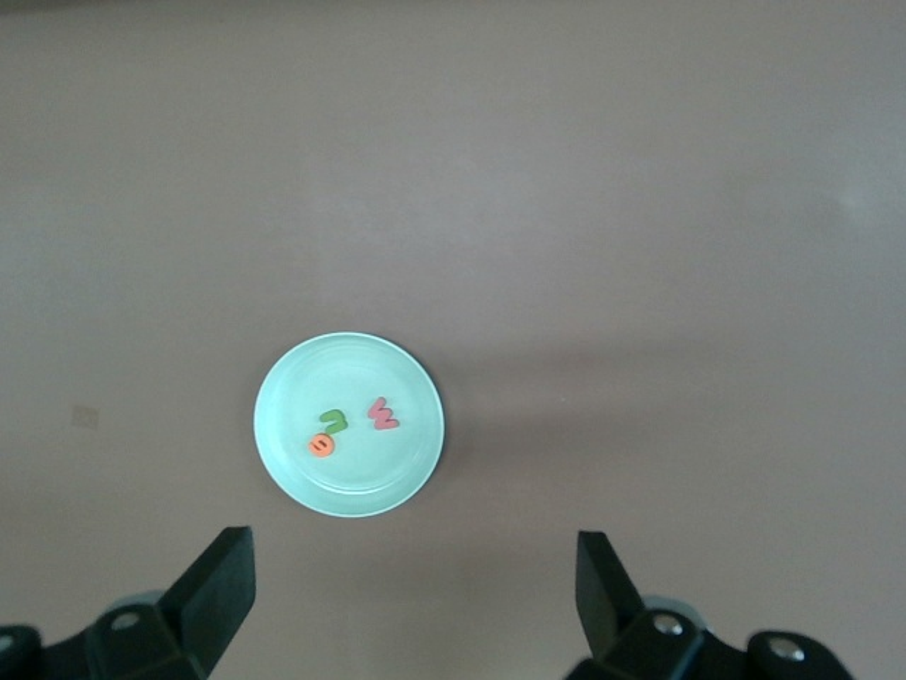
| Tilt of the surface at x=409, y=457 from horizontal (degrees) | 22 |
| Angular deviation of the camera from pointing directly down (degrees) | 7 |
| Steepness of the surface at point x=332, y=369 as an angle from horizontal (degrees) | 3 |
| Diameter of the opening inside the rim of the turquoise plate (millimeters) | 186 |
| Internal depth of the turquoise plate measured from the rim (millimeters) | 19 |
